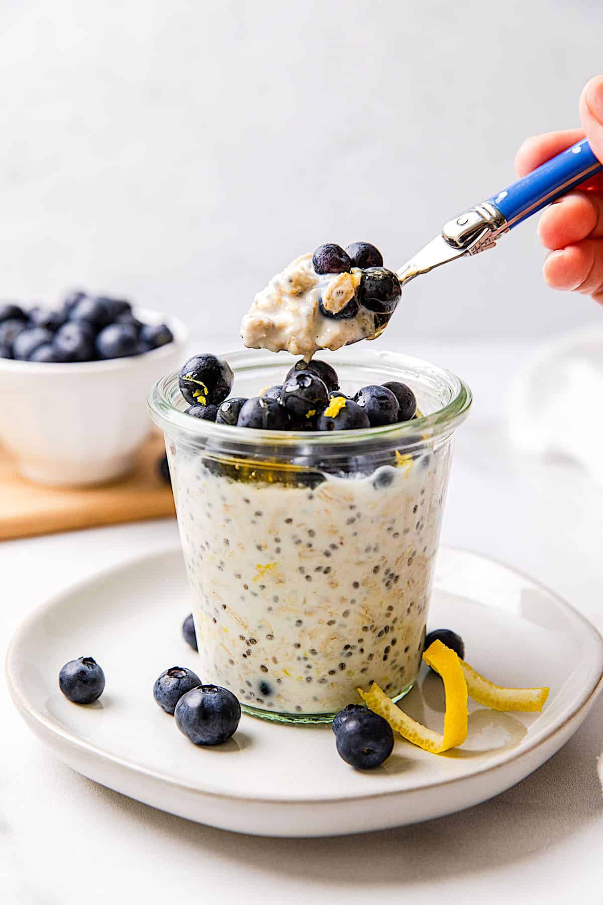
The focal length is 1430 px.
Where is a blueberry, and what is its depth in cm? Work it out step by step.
Position in the image: (208, 715)
Edge pixels: (175, 718), (239, 711)
Apparent size = sqrt((239 - 175)^2 + (718 - 711)^2) = 64 px
Real size ≈ 1.7 cm
Distance = focal length * real size / apparent size = 1430 * 1.7 / 64 = 38.0 cm
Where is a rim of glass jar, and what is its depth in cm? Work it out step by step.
Position in the image: (314, 438)
Edge pixels: (152, 414), (472, 400)
Apparent size = sqrt((472 - 152)^2 + (414 - 400)^2) = 320 px
Real size ≈ 8.5 cm
Distance = focal length * real size / apparent size = 1430 * 8.5 / 320 = 38.0 cm
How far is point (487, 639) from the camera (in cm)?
44.0
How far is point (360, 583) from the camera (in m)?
0.383
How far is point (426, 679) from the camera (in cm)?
41.8
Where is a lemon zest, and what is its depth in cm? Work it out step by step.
Position in the image: (452, 705)
Edge pixels: (400, 734), (462, 669)
Apparent size = sqrt((462 - 400)^2 + (734 - 669)^2) = 90 px
Real size ≈ 2.3 cm
Distance = focal length * real size / apparent size = 1430 * 2.3 / 90 = 36.5 cm
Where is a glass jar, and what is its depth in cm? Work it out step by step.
Position in the image: (311, 538)
Edge pixels: (287, 720), (341, 351)
Apparent size = sqrt((341 - 287)^2 + (720 - 351)^2) = 373 px
Real size ≈ 10.1 cm
Distance = focal length * real size / apparent size = 1430 * 10.1 / 373 = 38.7 cm
